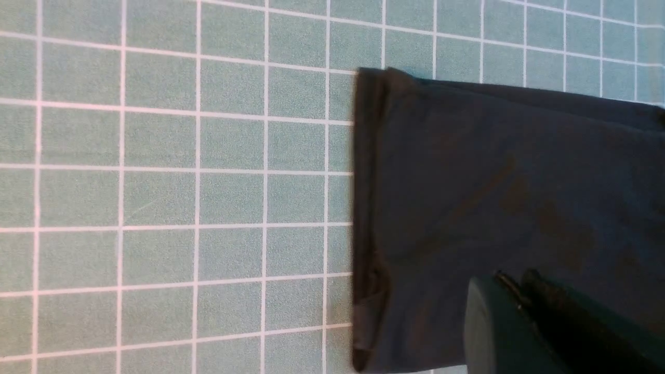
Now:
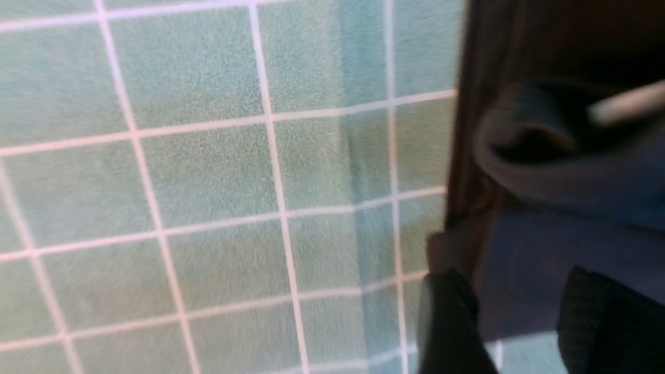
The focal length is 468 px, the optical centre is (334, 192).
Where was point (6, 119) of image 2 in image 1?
[215, 210]
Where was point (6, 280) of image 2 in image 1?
[182, 297]
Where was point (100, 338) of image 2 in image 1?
[218, 340]
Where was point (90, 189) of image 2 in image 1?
[240, 250]
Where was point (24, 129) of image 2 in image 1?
[221, 216]
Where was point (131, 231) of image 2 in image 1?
[253, 275]
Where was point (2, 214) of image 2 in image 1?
[195, 258]
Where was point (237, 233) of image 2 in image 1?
[303, 283]
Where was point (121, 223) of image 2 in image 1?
[249, 270]
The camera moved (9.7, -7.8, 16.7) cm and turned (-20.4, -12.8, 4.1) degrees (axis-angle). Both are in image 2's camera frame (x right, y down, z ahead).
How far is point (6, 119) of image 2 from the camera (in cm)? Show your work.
Same point in image 1: (215, 210)
Lens distortion: small
Corrected for the turn = (215, 210) rotated by (20.4, 12.8, -4.1) degrees = (315, 45)
Disparity in x = 315 - 6 = 309 px
Pixels from centre = 315 - 334 = -19 px
Depth = (focal length × move right - pixels from centre × move ahead) / disparity = (468 × 9.7 - (-19) × 16.7) / 309 = (4539.6 - (-317.3)) / 309 = 4856.9 / 309 = 15.7 cm
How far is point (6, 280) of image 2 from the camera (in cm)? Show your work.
Same point in image 1: (182, 297)
Lens distortion: small
Corrected for the turn = (182, 297) rotated by (20.4, 12.8, -4.1) degrees = (295, 133)
Disparity in x = 295 - 6 = 289 px
Pixels from centre = 295 - 334 = -39 px
Depth = (focal length × move right - pixels from centre × move ahead) / disparity = (468 × 9.7 - (-39) × 16.7) / 289 = (4539.6 - (-651.3)) / 289 = 5190.9 / 289 = 18.0 cm
